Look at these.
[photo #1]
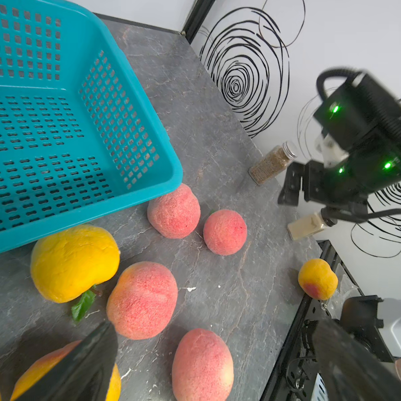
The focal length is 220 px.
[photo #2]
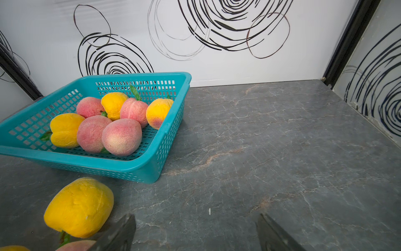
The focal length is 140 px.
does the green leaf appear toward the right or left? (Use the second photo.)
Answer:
Left
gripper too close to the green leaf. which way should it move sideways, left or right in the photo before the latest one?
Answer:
Right
